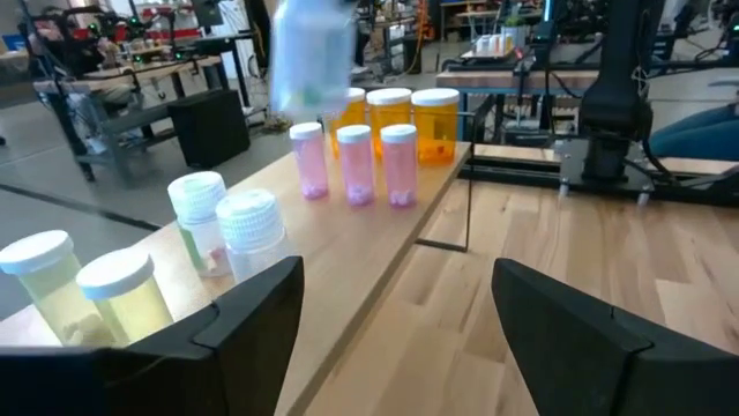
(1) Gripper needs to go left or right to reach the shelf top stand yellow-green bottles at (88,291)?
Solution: Left.
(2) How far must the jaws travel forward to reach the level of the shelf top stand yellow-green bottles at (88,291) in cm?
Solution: 2.6 cm.
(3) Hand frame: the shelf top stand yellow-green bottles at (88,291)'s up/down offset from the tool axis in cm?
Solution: Down 2.2 cm.
